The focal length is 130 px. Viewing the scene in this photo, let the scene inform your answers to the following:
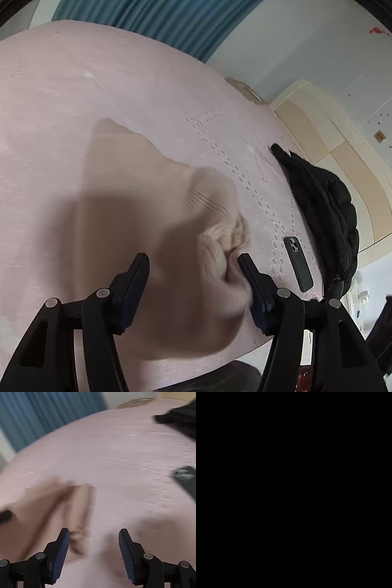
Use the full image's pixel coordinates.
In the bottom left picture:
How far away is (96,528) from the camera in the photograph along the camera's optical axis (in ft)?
0.767

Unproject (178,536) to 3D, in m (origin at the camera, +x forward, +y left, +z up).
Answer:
(0.166, -0.130, -0.071)

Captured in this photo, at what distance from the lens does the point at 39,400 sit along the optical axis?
1.573 meters

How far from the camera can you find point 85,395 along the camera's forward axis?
1.703 metres

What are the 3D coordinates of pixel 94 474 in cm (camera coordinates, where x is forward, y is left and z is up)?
(37.9, 1.2, 4.6)

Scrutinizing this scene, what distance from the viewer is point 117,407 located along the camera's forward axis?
4.010 feet

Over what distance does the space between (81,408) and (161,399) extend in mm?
1278

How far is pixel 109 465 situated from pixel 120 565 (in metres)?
0.290

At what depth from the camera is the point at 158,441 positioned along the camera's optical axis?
16.18 inches

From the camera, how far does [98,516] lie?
0.254 m

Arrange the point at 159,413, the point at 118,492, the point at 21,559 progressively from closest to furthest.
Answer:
the point at 21,559
the point at 118,492
the point at 159,413

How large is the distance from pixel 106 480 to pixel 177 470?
188mm

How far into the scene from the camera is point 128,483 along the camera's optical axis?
297mm

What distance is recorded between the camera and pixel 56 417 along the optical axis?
1.836m

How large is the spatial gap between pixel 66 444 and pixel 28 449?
0.774 metres

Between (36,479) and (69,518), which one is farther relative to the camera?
(36,479)

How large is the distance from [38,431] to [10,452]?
77.7 centimetres

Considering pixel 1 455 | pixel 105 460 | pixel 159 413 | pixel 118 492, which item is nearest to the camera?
pixel 118 492

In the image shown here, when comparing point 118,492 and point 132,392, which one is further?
point 132,392

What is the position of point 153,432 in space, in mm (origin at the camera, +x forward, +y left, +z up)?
(480, -241, 251)

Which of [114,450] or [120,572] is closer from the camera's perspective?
[120,572]

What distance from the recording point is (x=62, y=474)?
44.9 cm

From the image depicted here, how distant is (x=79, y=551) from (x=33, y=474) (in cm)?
50.1
